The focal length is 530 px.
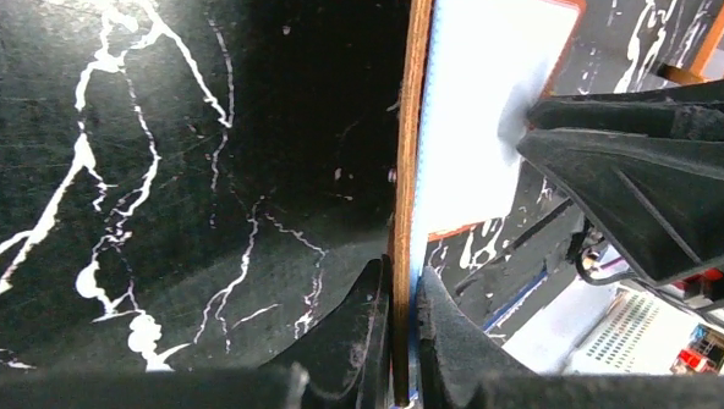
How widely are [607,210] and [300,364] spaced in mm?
167

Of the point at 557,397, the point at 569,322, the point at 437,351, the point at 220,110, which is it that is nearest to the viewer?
the point at 557,397

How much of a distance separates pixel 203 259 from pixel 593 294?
61.9 cm

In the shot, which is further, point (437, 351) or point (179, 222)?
point (179, 222)

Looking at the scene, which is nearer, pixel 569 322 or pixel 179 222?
pixel 179 222

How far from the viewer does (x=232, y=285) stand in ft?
0.525

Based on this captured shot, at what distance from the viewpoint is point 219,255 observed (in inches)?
5.92

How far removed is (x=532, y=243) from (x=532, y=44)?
199mm

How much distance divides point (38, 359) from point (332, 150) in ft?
0.294

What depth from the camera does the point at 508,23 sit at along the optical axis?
0.176 meters

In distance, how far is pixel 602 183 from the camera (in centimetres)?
19.7

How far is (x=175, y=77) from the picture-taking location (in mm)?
115

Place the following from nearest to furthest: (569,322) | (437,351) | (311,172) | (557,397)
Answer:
(557,397) < (437,351) < (311,172) < (569,322)

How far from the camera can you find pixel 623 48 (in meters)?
0.297

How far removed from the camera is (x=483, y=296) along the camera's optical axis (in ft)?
1.112

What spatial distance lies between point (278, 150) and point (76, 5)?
0.060 meters

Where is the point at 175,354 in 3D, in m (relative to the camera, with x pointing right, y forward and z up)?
(-0.053, 0.157, -0.043)

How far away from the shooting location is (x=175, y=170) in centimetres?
12.6

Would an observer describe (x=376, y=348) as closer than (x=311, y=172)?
Yes

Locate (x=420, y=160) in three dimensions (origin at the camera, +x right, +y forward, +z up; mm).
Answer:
(12, 105, 9)

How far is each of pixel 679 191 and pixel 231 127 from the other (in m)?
0.155

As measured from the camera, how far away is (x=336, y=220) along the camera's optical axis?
0.592ft

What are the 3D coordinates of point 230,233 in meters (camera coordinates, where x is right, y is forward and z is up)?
(-0.035, 0.149, -0.008)
